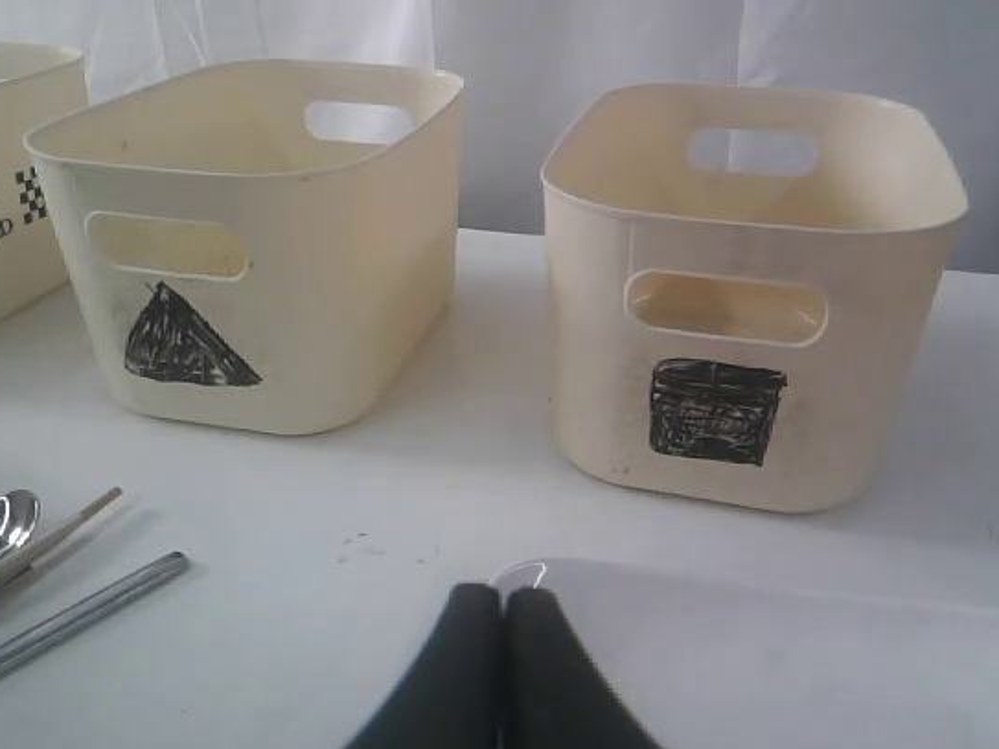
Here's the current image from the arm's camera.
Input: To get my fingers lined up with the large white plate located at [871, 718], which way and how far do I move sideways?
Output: 13.7 centimetres to the right
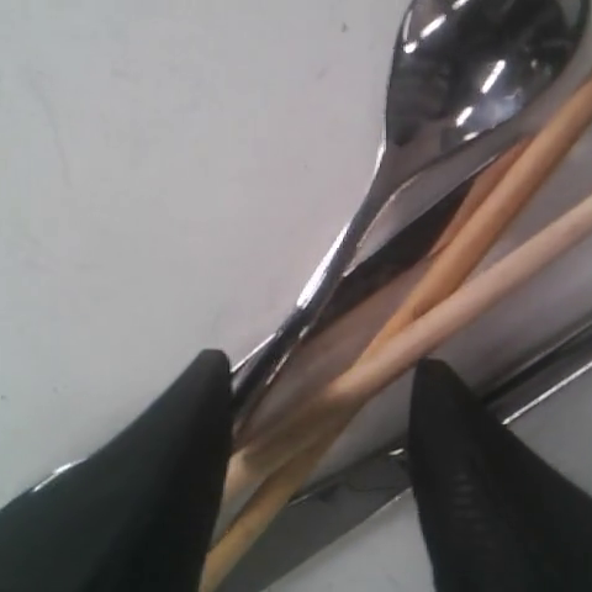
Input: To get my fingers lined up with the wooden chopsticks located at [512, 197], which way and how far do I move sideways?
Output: 3.6 centimetres to the right
